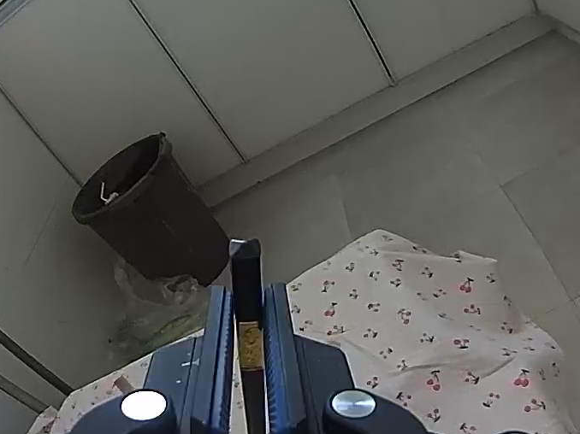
Query: When adding a border on one side to centre the dark bin at pixel (137,201), which side is left without a border, right or left?
Result: right
Query: Counting pixel columns from the left edge, does the dark bin at pixel (137,201) come after the middle column?
Result: no
